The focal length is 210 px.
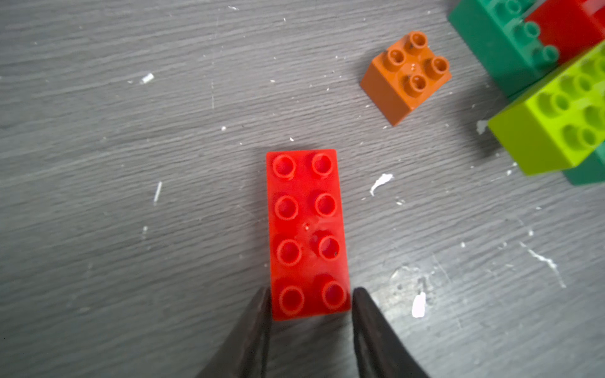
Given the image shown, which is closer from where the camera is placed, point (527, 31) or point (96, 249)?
point (96, 249)

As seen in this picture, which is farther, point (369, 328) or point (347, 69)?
point (347, 69)

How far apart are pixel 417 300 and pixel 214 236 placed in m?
0.103

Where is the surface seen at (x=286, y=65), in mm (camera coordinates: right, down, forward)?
(-12, -61, 119)

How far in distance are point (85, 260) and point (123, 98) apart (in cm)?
7.2

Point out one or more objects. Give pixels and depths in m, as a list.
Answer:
- loose red brick (306,229): 0.086 m
- orange square brick (405,74): 0.107 m

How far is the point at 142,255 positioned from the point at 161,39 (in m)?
0.104

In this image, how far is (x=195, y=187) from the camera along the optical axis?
0.101m

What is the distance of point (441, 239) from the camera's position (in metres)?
0.112

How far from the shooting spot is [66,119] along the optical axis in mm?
99

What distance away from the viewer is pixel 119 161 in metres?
0.099

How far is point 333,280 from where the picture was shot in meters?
0.081

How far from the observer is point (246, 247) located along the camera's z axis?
0.325ft

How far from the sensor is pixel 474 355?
10.3 centimetres

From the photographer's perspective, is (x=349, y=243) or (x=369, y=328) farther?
(x=349, y=243)

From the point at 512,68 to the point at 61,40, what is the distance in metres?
0.246

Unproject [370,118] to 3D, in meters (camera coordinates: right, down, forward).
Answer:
(0.035, -0.034, 0.120)

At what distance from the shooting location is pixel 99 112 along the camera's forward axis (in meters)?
0.102
